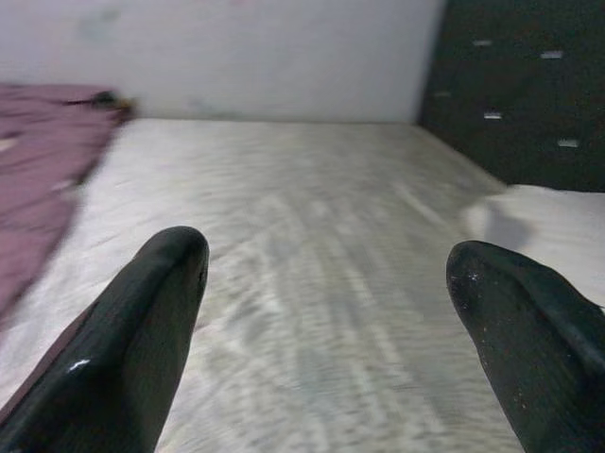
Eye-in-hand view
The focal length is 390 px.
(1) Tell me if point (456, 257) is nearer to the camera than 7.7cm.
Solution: no
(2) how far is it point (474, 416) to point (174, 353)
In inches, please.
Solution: 19.6in
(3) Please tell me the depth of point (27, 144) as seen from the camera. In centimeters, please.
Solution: 92.5cm
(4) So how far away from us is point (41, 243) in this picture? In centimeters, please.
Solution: 64.4cm
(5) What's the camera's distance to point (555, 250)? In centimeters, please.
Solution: 55.2cm
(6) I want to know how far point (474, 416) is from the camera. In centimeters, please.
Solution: 46.5cm
